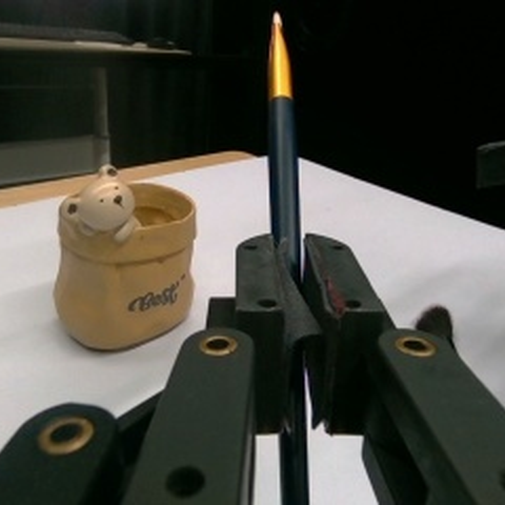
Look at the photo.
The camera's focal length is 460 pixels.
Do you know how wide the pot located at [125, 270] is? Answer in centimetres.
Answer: Approximately 7.3 centimetres
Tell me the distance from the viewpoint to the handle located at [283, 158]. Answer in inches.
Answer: Approximately 4.1 inches
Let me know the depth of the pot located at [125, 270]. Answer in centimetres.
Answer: Approximately 24.4 centimetres
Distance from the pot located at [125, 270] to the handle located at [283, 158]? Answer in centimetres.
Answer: Approximately 16.1 centimetres
